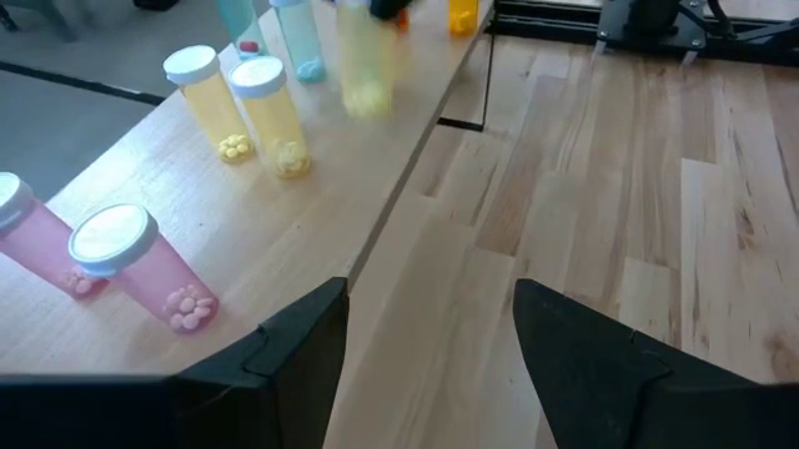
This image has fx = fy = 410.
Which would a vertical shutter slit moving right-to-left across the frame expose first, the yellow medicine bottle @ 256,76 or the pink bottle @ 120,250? The yellow medicine bottle
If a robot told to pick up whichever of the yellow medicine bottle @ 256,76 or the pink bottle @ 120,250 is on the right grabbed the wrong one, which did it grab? The pink bottle
